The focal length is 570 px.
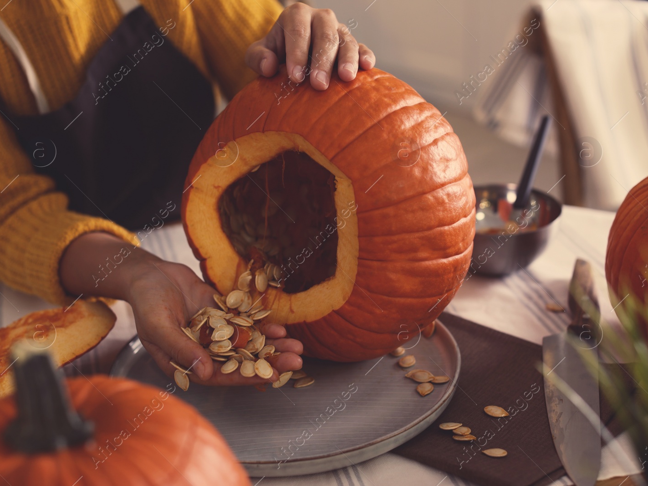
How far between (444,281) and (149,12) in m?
0.82

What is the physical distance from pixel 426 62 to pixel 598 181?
8.47ft

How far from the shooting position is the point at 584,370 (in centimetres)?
66

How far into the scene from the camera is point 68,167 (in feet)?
3.72

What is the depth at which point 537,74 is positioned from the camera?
1630 mm

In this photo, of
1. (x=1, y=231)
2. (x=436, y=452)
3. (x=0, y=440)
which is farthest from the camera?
(x=1, y=231)

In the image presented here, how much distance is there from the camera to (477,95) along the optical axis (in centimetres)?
371

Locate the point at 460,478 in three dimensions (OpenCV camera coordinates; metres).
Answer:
(0.13, 0.23, 0.56)

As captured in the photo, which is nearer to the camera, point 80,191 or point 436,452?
point 436,452

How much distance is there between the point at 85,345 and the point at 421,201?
427mm

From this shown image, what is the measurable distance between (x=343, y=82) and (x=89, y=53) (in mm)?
641

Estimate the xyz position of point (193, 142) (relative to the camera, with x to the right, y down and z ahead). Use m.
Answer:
(-0.30, -0.23, 1.30)

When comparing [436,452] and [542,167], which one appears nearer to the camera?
[436,452]

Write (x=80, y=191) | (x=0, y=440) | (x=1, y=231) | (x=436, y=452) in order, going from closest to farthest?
(x=0, y=440), (x=436, y=452), (x=1, y=231), (x=80, y=191)

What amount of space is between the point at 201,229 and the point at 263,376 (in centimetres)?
24

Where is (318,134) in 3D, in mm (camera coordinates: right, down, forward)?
(-7, -121, 629)

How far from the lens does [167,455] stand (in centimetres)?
35

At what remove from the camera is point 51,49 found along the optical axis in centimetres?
103

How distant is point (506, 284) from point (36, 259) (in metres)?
0.75

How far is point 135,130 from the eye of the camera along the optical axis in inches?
47.1

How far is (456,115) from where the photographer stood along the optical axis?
12.7 ft

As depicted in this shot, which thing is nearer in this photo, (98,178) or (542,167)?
(98,178)

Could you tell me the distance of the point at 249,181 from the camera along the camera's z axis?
2.66 ft
